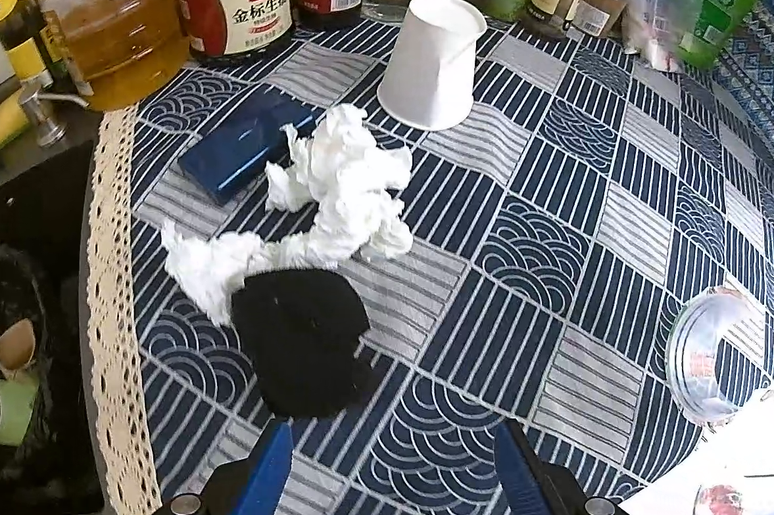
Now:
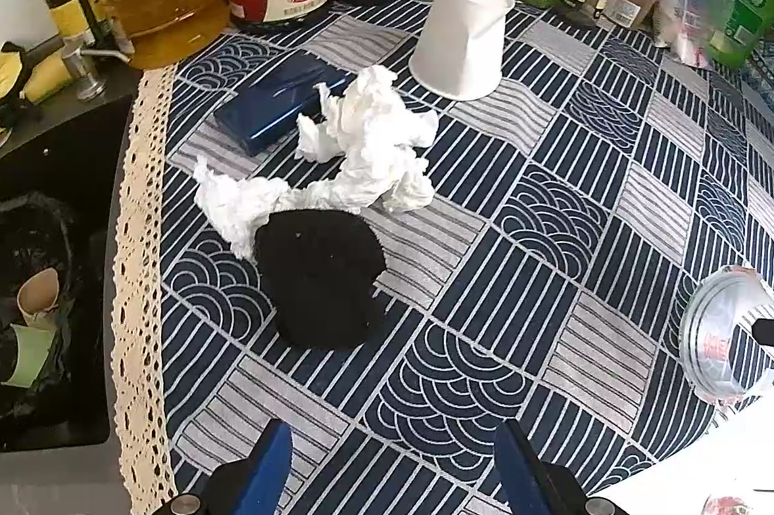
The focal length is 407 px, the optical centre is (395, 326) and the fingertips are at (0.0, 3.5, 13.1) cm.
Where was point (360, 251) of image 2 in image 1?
[340, 308]
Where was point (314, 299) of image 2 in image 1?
[297, 362]
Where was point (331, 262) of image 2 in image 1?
[312, 321]
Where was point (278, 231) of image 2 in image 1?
[255, 295]
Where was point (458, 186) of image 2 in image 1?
[436, 226]
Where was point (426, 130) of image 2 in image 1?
[400, 170]
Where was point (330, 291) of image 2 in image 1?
[313, 352]
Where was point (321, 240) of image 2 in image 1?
[300, 301]
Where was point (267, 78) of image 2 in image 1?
[231, 117]
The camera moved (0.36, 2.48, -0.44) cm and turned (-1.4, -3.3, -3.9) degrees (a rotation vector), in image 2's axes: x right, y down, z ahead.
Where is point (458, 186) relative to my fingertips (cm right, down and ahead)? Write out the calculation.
Same point in image 1: (436, 226)
Lens distortion: too large to triangulate
Estimated depth ~ 25.8 cm
Right of the camera ~ 4.2 cm
Down from the camera ~ -9.4 cm
From the fingertips = (right, down, depth) - fingertips = (4.2, -9.4, 25.8) - (0.0, 3.5, 13.1) = (4.2, -12.9, 12.7) cm
Would the fingertips close on that exact spot? no
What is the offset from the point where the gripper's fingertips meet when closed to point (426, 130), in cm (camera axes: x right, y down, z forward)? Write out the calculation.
Same point in image 1: (400, 170)
Lens distortion: too large to triangulate
Estimated depth ~ 23.2 cm
Right of the camera ~ 1.9 cm
Down from the camera ~ -12.2 cm
From the fingertips = (right, down, depth) - fingertips = (1.9, -12.2, 23.2) - (0.0, 3.5, 13.1) = (1.9, -15.7, 10.1) cm
Would the fingertips close on that exact spot? no
